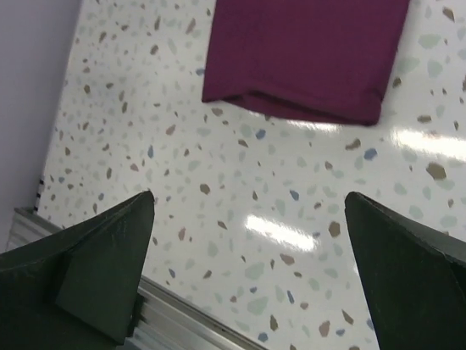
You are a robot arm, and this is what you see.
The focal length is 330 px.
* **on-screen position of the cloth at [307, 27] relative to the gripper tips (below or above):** above
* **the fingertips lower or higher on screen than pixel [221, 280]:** higher
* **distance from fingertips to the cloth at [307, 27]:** 318 mm
